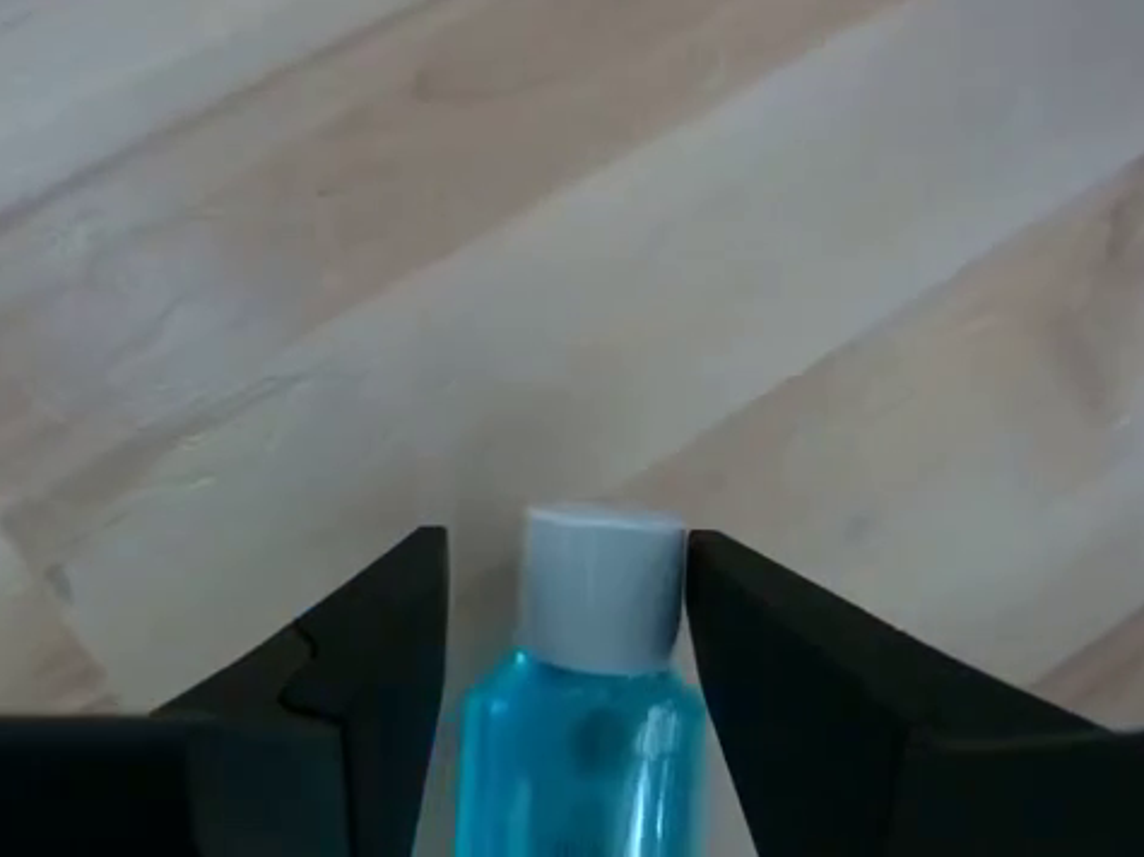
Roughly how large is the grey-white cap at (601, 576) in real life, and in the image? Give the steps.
Physical size ≈ 2.0 cm
Edges: (596, 672), (606, 509)
Size in the image = √((606 - 596)² + (672 - 509)²) = 163 px
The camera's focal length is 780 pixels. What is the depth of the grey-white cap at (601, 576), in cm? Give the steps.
Distance from the camera = focal length · physical size / size in the image = 780 · 2.0 / 163 = 9.6 cm
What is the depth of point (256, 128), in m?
0.112
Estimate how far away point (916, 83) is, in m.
0.126
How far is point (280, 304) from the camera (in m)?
0.113
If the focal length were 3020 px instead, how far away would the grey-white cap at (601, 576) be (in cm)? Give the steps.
Distance from the camera = focal length · physical size / size in the image = 3020 · 2.0 / 163 = 37.1 cm
